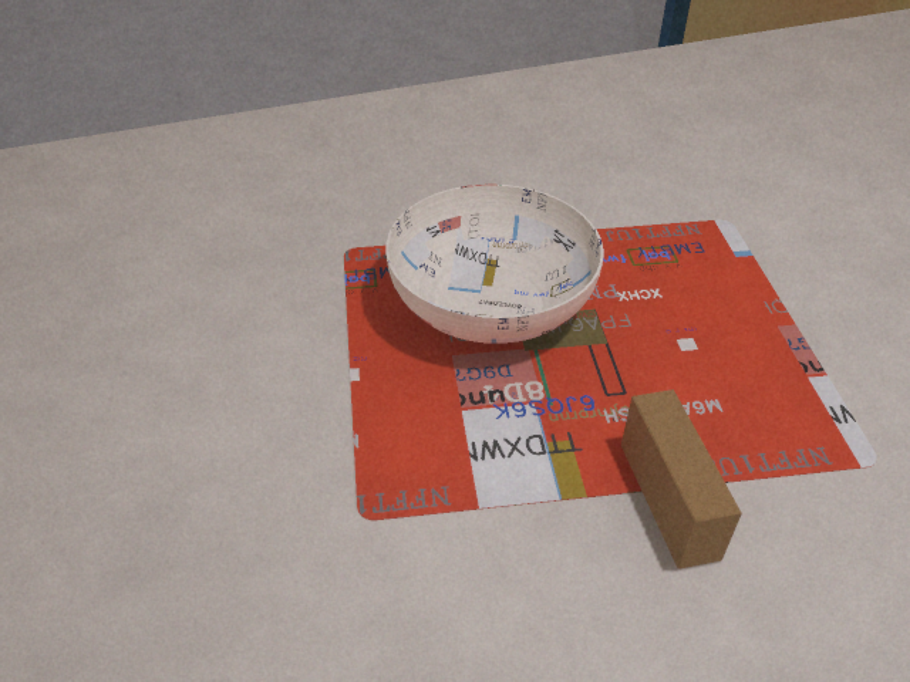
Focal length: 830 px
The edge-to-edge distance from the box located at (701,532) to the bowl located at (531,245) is 88 mm.
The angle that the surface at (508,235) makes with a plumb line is 44°.
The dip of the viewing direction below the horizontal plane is 44°.
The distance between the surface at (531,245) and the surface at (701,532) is 313 mm.
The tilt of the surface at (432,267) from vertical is 52°.
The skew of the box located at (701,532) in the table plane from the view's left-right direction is 78°.
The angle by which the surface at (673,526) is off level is 90°.
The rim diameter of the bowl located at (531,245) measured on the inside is 166 mm.
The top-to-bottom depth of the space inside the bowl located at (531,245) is 59 mm.
